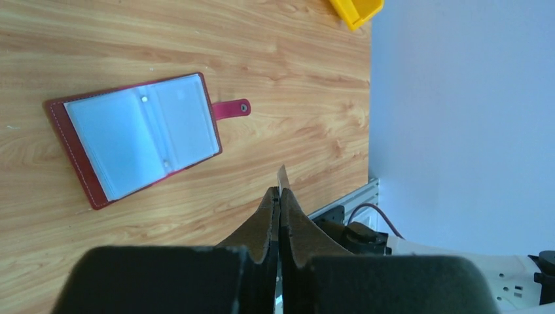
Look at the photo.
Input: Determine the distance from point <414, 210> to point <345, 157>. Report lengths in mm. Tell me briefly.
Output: I get 264mm.
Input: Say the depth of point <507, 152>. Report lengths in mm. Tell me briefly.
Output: It's 585mm away.
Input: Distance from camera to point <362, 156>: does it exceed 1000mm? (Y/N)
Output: N
